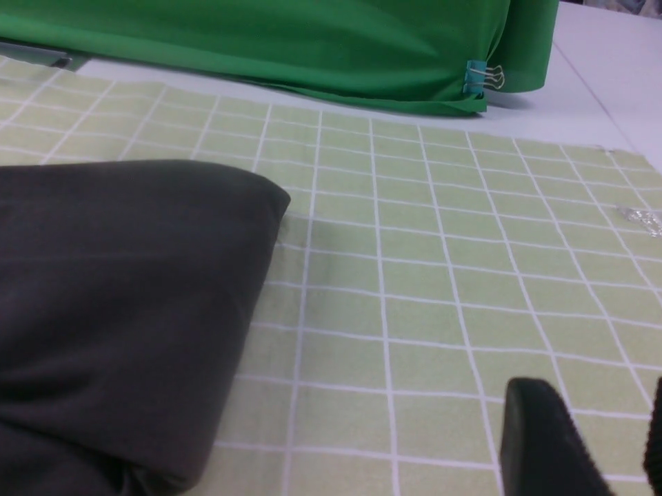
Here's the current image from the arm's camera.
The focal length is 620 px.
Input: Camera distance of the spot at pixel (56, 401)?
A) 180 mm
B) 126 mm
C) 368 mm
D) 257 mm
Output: D
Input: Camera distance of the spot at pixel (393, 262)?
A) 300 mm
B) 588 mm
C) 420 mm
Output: C
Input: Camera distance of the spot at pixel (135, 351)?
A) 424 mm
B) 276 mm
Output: B
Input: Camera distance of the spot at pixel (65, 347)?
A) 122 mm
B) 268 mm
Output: B
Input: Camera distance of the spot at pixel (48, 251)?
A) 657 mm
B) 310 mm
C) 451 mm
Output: B
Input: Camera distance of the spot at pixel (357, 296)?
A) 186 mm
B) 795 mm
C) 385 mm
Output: C
